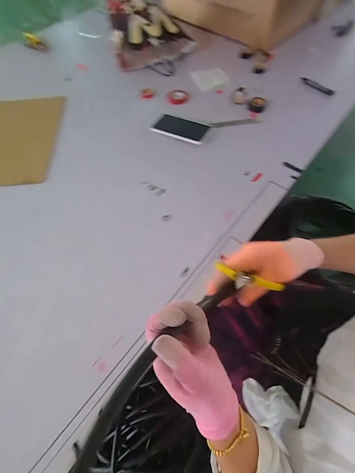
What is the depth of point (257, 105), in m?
0.661
